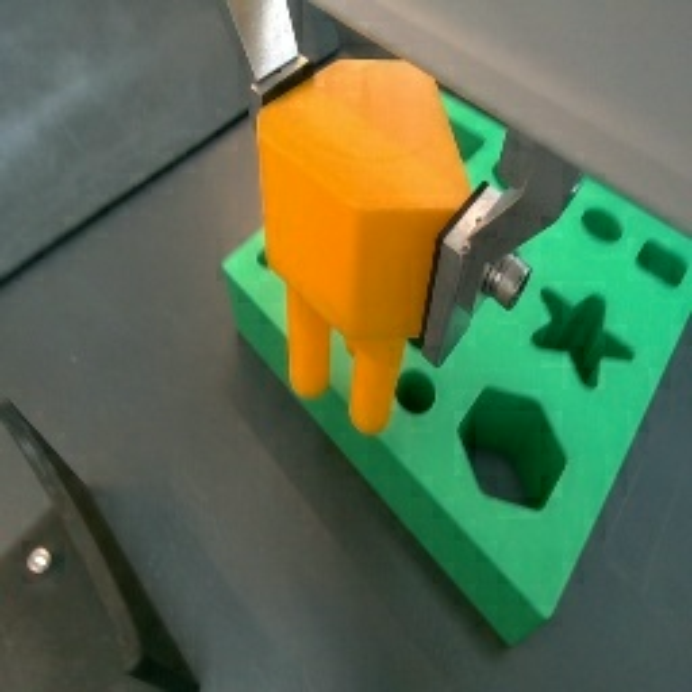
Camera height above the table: 24.3 cm
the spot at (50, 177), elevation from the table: 2.9 cm
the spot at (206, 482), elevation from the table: 0.0 cm
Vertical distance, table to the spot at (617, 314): 5.0 cm
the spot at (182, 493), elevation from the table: 0.0 cm
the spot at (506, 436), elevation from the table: 1.8 cm
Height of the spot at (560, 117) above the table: 20.8 cm
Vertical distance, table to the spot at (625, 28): 21.8 cm
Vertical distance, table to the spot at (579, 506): 5.0 cm
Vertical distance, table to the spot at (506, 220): 17.7 cm
